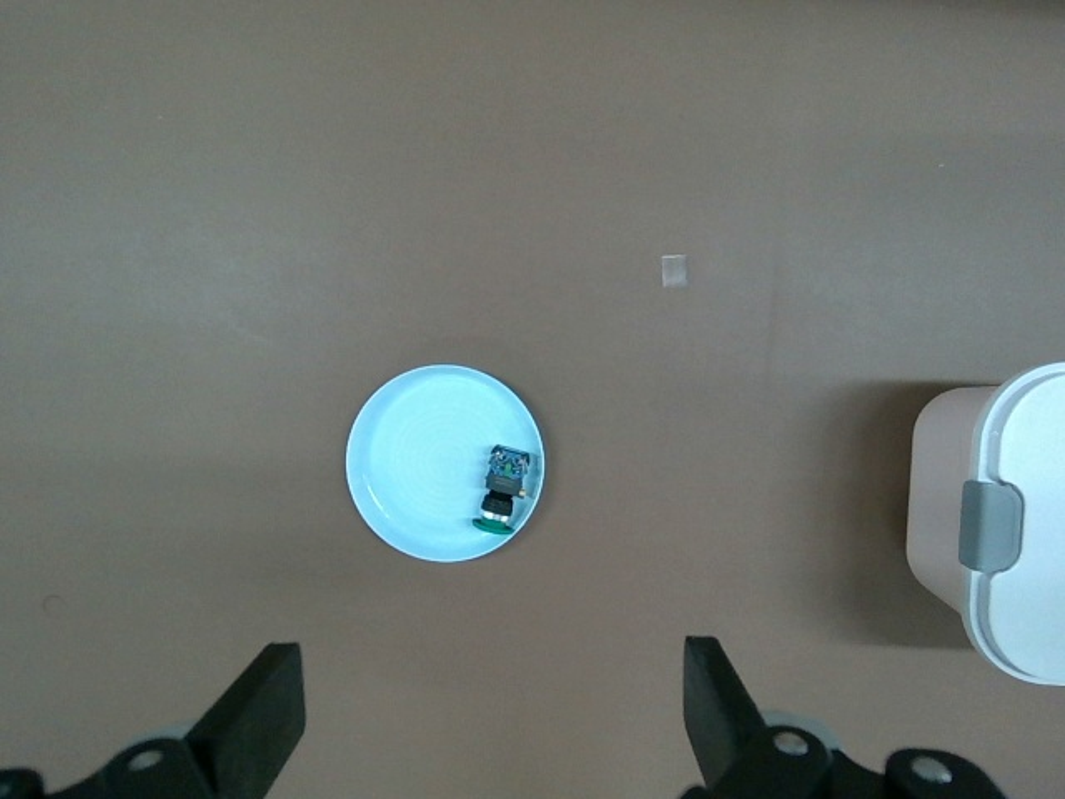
- pixel of the light blue plate: (x=401, y=481)
